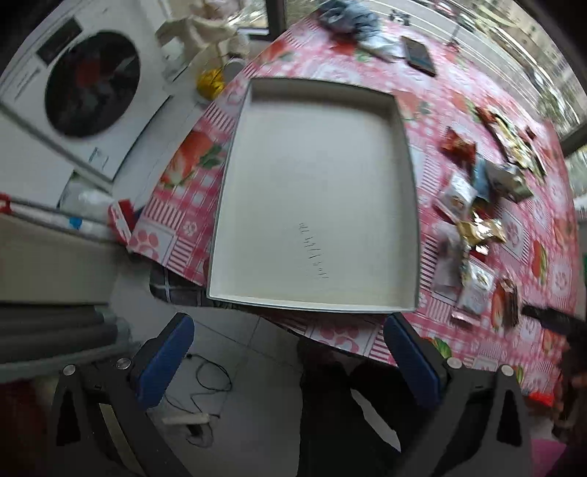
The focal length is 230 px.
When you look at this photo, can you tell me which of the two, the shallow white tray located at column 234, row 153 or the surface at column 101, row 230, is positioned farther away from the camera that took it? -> It would be the surface at column 101, row 230.
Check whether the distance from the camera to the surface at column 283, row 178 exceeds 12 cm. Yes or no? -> Yes
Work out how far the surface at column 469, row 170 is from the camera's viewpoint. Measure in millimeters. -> 272 mm or so.
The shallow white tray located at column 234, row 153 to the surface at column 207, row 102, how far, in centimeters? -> That's roughly 104.8 cm.
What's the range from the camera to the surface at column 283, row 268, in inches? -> Estimated at 9.9 in.
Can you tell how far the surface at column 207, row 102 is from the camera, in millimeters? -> It's roughly 964 mm from the lens.
